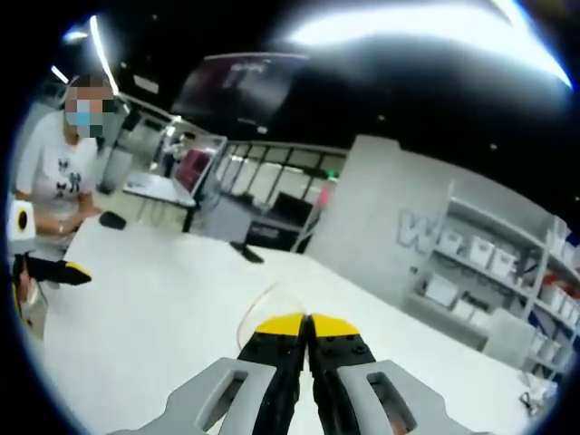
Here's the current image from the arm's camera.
- point-to-point distance point (x=392, y=346)–point (x=384, y=184) (cm): 262
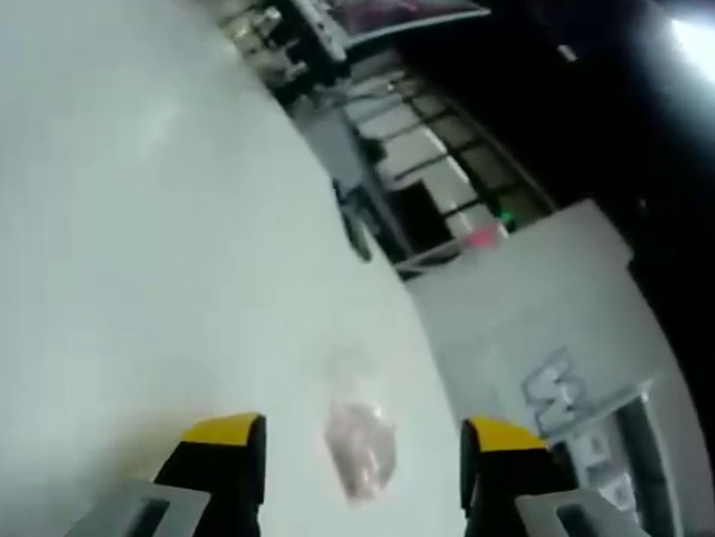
- point-to-point distance point (x=400, y=257)–point (x=110, y=329) (cm): 265
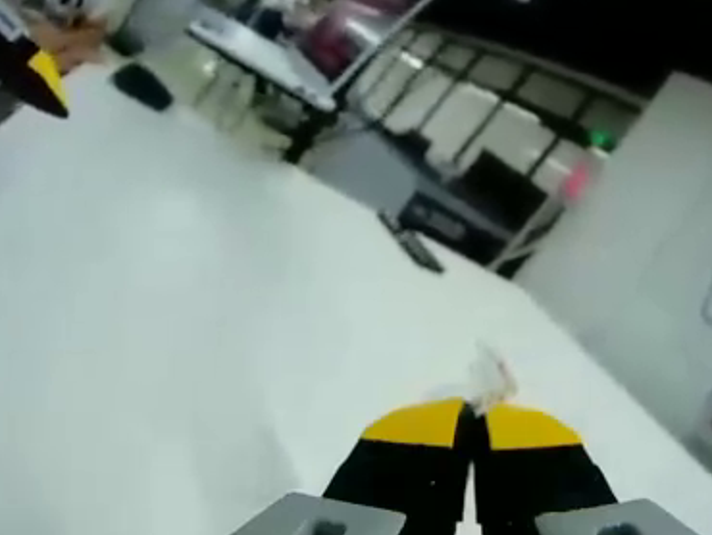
- point-to-point distance point (x=612, y=201)–point (x=303, y=356) (cm): 277
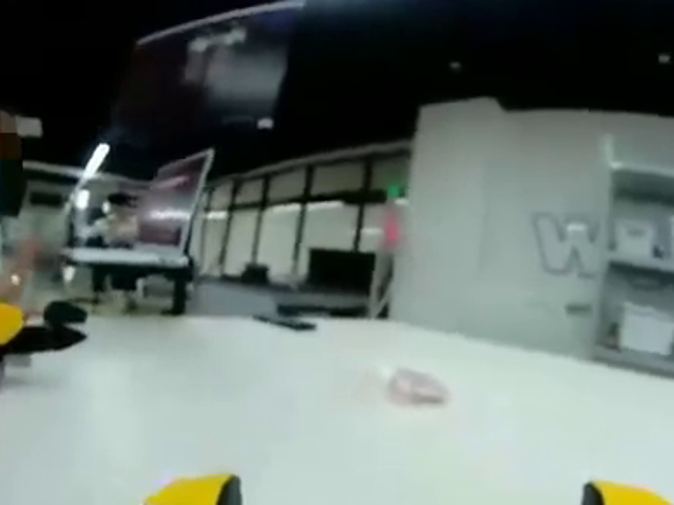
- point-to-point distance point (x=627, y=325)–point (x=531, y=313) (cm): 81
